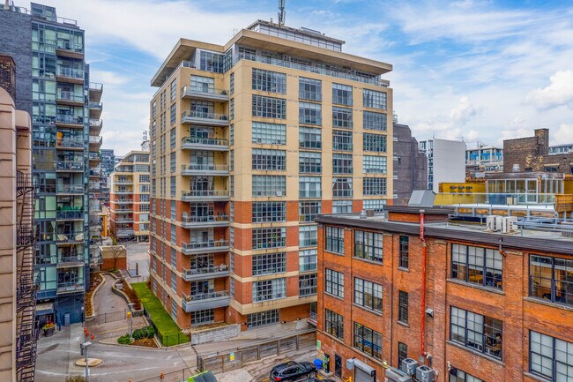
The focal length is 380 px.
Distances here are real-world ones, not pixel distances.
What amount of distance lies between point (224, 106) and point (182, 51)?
27.0ft

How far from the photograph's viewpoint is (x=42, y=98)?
42562 mm

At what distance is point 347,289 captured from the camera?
2948 cm

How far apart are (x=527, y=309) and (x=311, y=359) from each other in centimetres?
2058

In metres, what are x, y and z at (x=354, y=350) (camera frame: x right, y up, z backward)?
(5.17, -12.08, -28.66)

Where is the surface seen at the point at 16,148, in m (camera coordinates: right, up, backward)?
(-12.09, 1.89, -16.94)

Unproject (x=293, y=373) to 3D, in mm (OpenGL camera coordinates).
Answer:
(590, -14375, -29812)

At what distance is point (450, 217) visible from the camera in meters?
27.5

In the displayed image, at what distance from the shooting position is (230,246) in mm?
40969

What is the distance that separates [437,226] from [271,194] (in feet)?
61.9

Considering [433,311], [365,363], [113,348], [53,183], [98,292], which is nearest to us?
[433,311]

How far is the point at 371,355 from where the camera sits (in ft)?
89.7

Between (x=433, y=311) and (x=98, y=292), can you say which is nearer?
(x=433, y=311)

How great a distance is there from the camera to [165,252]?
4650 centimetres

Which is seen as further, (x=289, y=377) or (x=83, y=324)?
(x=83, y=324)

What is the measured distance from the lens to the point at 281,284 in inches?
1608

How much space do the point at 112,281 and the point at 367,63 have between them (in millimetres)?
50503

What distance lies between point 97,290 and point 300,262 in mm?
32708

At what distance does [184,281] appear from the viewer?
3981cm

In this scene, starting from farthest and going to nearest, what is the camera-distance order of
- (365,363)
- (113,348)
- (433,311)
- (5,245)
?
(113,348) > (365,363) > (433,311) > (5,245)

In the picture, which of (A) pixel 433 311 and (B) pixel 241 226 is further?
(B) pixel 241 226

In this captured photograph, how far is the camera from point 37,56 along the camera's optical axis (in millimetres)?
41875

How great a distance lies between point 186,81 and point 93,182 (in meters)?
27.1
